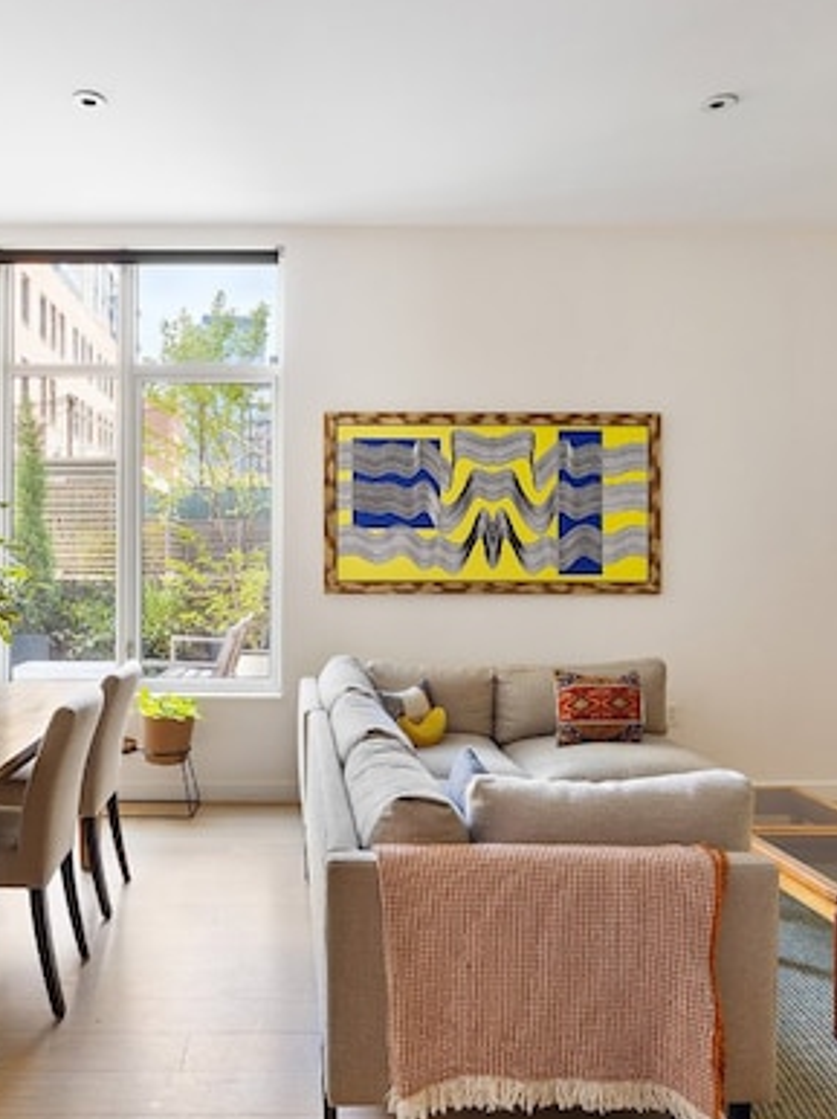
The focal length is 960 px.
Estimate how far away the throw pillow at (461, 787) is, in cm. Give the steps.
Edges: (476, 750), (453, 807)
Actual span ≈ 15.8 cm
Apparent span = √((476 − 453)² + (807 − 750)²) = 61 px
Depth = focal length × actual span / apparent span = 960 × 15.8 / 61 = 248.7 cm
